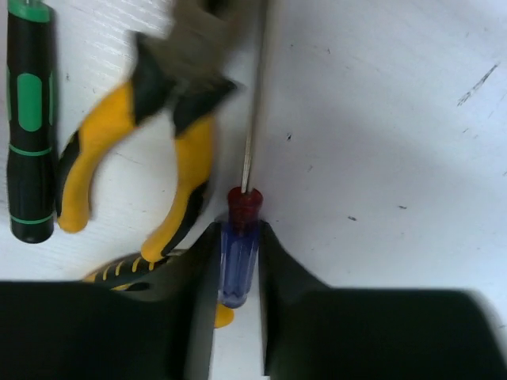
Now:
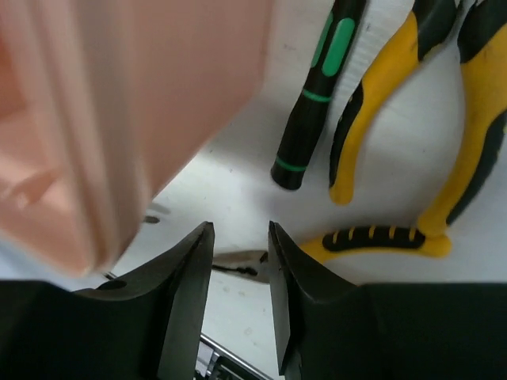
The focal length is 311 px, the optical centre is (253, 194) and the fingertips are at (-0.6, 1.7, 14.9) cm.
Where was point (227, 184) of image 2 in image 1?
out of view
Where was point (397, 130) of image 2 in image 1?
[130, 173]
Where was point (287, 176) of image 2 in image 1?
[28, 231]
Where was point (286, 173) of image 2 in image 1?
[26, 228]
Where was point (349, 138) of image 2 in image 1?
[71, 182]
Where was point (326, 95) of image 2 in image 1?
[41, 148]
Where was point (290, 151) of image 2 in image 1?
[18, 208]
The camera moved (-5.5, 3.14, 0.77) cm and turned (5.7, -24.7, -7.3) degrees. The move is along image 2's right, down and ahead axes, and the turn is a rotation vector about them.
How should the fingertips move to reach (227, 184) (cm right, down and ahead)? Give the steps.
In image 1: out of view, so can't triangulate
Depth by eye ≈ 19.6 cm
Right of the camera = (x - centre x) × depth / focal length = (227 - 253) × 19.6 / 311 = -1.6 cm
Down from the camera = (y - centre y) × depth / focal length = (184 - 194) × 19.6 / 311 = -0.6 cm
Offset = (right, down, depth) - fingertips = (-1.6, -0.6, 19.6) - (-0.6, 1.7, 14.9) = (-1.0, -2.3, 4.7) cm
Between the fingers? no
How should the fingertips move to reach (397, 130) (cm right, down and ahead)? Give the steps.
In image 1: (130, 173)
Lens distortion: small
With the camera's turn undone = (130, 173) rotated by (-5.7, 24.7, 7.3) degrees = (271, 199)
Disparity in x = 271 - 397 = -126 px
Pixels from centre = 271 - 253 = 18 px
Depth = (focal length × move right - pixels from centre × move ahead) / disparity = (311 × (-5.5) - 18 × 0.77) / (-126) = (-1710.5 - 13.86) / (-126) = -1724.36 / (-126) = 13.7 cm
Right of the camera = (x - centre x) × depth / focal length = (397 - 253) × 13.7 / 311 = 6.3 cm
Down from the camera = (y - centre y) × depth / focal length = (130 - 194) × 13.7 / 311 = -2.8 cm
Offset = (right, down, depth) - fingertips = (6.3, -2.8, 13.7) - (-0.6, 1.7, 14.9) = (6.9, -4.5, -1.2) cm
Between the fingers? no
